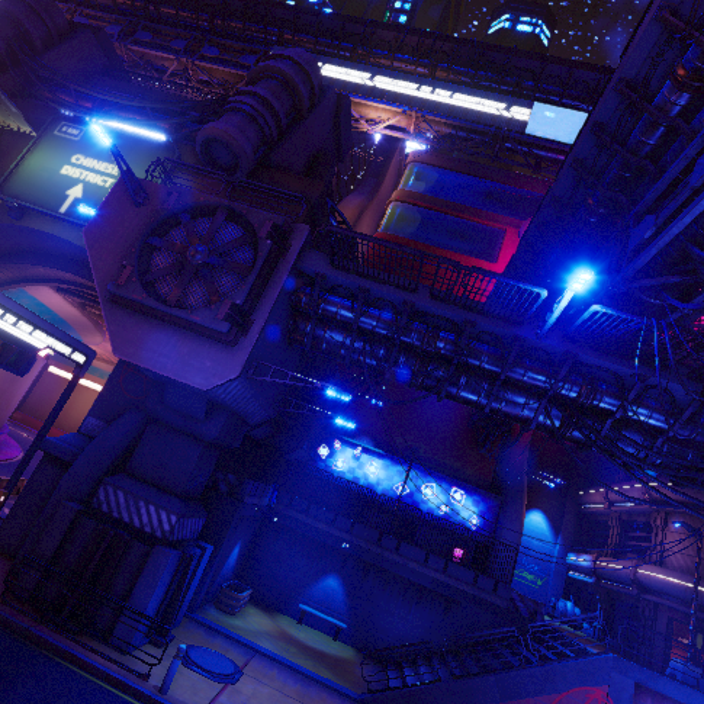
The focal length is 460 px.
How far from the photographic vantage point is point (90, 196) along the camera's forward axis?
21206 mm

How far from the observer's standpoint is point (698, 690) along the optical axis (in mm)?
17027

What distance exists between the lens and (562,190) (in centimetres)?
1666

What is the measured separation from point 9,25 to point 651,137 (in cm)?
3178

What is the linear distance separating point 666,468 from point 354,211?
38.4 metres

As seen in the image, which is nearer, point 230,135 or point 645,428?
point 645,428

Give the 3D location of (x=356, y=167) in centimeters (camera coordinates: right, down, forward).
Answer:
(53, -2452, 5987)

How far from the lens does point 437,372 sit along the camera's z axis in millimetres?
16036

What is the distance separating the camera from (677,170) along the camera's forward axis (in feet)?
38.7

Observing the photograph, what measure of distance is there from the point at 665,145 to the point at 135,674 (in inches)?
820

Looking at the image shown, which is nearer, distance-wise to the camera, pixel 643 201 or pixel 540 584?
pixel 643 201

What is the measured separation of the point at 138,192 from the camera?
15773 mm

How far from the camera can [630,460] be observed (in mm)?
14539

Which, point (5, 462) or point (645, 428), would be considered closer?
point (645, 428)

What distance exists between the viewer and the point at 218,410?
1593 centimetres

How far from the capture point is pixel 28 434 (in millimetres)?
54619

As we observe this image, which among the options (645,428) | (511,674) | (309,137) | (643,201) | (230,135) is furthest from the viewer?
(309,137)

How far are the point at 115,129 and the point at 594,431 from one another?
82.2 feet

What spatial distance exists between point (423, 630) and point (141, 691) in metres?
15.1

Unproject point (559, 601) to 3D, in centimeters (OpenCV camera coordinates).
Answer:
(1390, 1662, 3288)

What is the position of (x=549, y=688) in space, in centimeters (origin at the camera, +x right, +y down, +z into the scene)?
(674, 1146, 1696)

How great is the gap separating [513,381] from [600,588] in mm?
23710

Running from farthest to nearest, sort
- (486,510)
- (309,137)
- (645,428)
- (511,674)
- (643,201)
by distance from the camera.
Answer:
(486,510)
(309,137)
(511,674)
(645,428)
(643,201)
